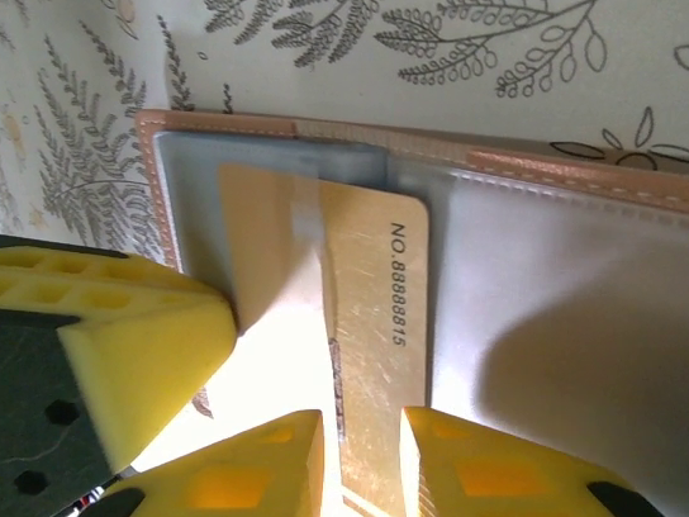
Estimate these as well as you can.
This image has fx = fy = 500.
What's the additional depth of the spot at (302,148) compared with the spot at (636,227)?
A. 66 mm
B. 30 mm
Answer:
B. 30 mm
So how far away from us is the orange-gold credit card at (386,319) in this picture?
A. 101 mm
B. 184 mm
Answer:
A. 101 mm
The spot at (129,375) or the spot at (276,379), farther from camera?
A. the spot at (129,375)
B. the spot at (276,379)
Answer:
B. the spot at (276,379)
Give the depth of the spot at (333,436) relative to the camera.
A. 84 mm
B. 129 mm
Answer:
B. 129 mm
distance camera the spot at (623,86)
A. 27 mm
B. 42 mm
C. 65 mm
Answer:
C. 65 mm
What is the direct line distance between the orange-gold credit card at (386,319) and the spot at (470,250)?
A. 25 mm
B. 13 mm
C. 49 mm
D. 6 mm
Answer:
A. 25 mm
